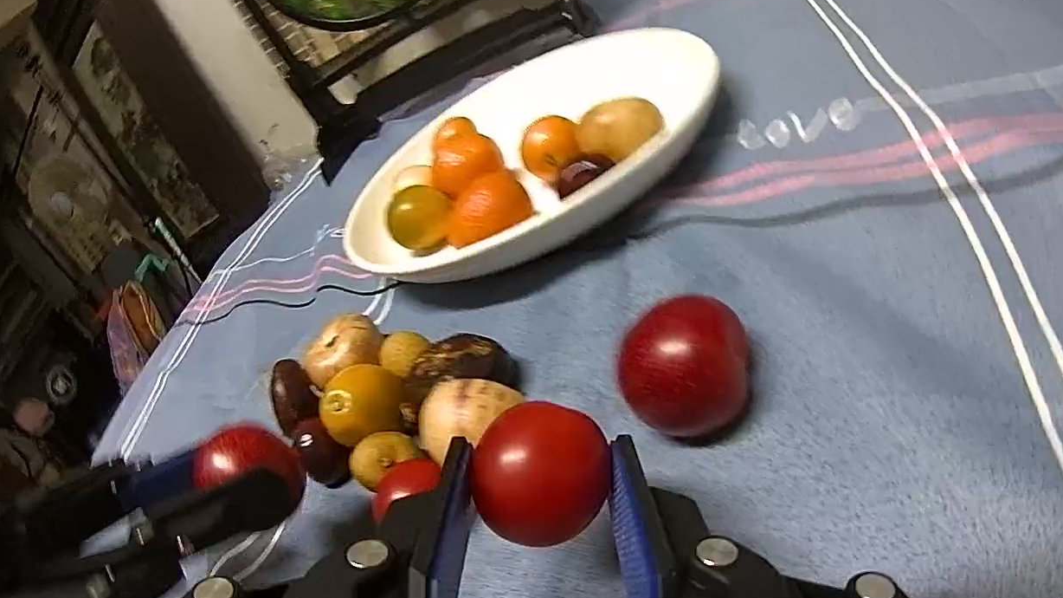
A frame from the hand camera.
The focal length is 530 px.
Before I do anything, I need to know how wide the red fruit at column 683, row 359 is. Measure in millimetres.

approx. 37 mm

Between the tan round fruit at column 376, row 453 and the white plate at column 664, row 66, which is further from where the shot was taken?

the white plate

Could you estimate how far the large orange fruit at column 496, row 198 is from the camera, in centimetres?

approx. 24.1 cm

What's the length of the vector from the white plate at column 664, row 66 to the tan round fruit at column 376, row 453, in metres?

approx. 0.283 m

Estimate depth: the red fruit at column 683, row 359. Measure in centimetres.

approx. 13.8 cm

